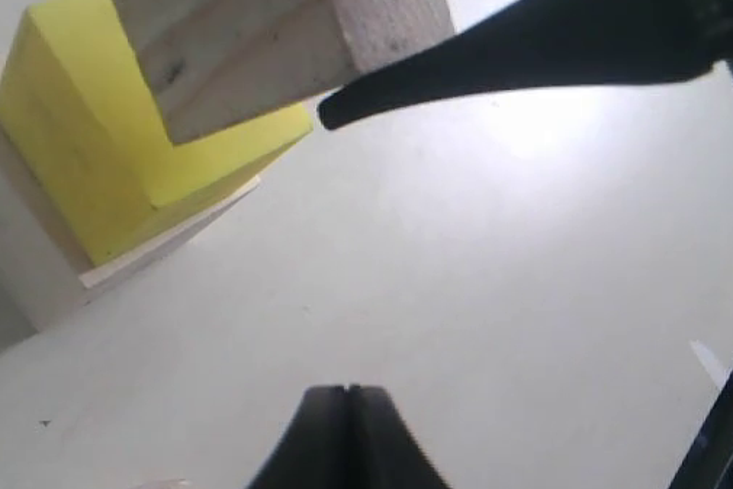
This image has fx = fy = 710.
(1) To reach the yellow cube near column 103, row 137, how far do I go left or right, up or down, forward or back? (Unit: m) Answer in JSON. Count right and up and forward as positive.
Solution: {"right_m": -0.063, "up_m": 0.034, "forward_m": 0.081}
